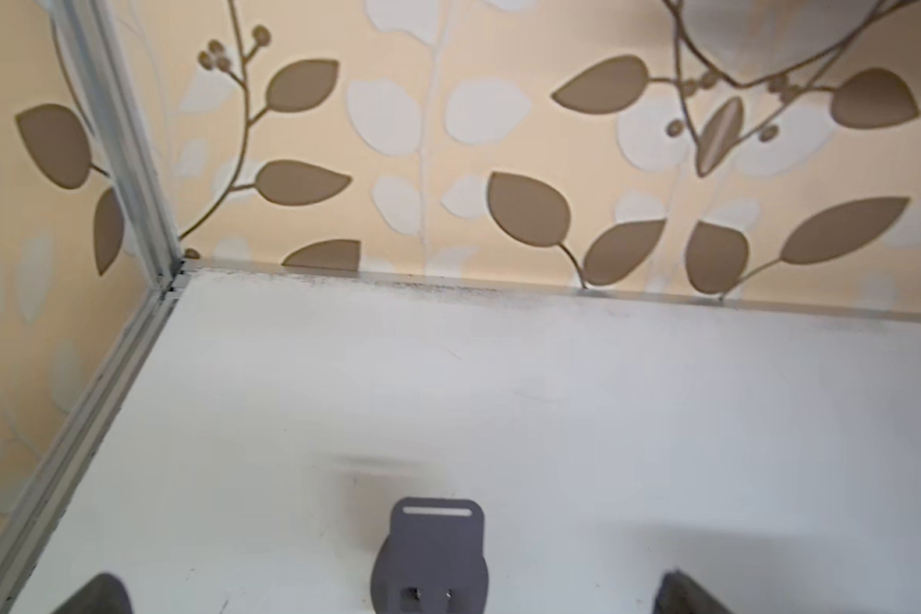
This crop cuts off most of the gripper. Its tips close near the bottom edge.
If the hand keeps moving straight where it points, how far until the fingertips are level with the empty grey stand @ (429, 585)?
15.5 centimeters.

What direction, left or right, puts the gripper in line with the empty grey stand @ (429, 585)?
Right.

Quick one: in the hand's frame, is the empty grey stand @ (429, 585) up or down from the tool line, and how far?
Down: 20.2 centimeters.

